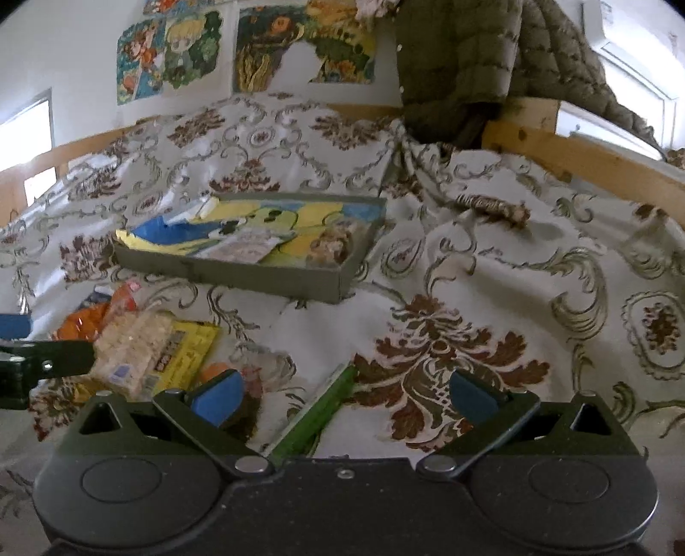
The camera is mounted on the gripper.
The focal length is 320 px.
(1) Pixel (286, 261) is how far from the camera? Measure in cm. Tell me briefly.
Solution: Pixel (286, 261) sits 38.7cm from the camera.
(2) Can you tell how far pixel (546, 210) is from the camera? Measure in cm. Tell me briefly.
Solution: Relative to the camera, pixel (546, 210) sits at a depth of 33.1cm.
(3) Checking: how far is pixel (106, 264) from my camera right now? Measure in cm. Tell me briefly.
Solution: The depth of pixel (106, 264) is 38.5cm.
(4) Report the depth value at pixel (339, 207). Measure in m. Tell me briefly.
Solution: In camera coordinates, pixel (339, 207) has a depth of 0.510m.
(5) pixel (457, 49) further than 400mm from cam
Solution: yes
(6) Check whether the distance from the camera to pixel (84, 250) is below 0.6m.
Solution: yes
